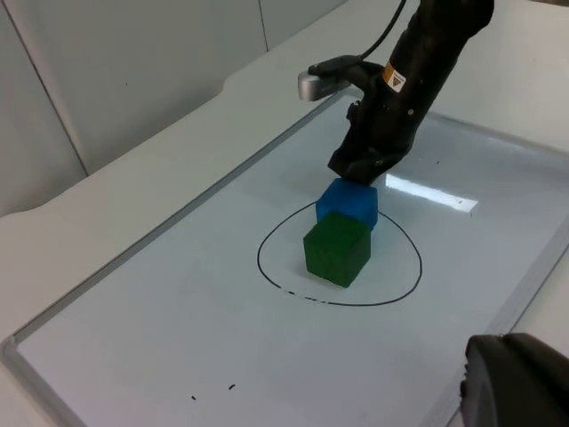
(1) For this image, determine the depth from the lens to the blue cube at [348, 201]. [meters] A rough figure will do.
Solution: 0.56 meters.
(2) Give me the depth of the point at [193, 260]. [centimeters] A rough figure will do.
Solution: 61 centimeters.
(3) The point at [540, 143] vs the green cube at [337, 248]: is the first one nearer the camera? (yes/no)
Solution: No.
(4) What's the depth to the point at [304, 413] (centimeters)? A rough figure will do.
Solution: 45 centimeters.
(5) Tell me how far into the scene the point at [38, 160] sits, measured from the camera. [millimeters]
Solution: 738 millimeters.
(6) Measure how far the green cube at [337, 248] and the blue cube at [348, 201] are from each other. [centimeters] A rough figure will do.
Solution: 7 centimeters.
